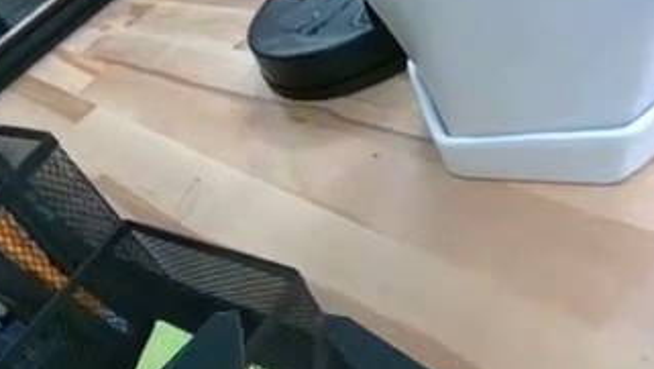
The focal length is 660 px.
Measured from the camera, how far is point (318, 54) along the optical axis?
1.210ft

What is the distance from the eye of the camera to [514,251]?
0.26 meters

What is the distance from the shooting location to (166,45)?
0.54 m

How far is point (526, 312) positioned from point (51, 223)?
0.594 ft

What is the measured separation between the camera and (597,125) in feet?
0.82

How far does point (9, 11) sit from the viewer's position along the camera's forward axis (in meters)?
4.37

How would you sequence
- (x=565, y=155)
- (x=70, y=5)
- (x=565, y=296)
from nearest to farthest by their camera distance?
(x=565, y=296)
(x=565, y=155)
(x=70, y=5)

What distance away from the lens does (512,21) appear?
221 millimetres

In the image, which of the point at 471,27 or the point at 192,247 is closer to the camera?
the point at 471,27

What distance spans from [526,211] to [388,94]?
4.68 inches

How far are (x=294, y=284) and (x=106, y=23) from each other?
524mm

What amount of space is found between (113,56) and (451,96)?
0.41 m

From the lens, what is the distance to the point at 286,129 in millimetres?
377

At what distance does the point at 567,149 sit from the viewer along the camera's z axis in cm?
25.6

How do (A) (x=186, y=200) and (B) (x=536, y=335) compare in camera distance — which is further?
(A) (x=186, y=200)

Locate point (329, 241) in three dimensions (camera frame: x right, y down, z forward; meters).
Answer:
(0.000, 0.025, 0.297)

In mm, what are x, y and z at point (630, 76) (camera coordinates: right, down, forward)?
(97, -34, 234)

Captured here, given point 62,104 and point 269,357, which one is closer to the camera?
point 269,357

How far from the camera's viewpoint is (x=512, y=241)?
0.851ft

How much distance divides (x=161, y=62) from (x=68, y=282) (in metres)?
0.30

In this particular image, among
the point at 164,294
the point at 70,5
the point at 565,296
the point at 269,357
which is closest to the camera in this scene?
the point at 269,357

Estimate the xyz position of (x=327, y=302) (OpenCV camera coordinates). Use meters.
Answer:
(-0.001, 0.048, 0.271)

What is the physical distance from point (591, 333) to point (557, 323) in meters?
0.01
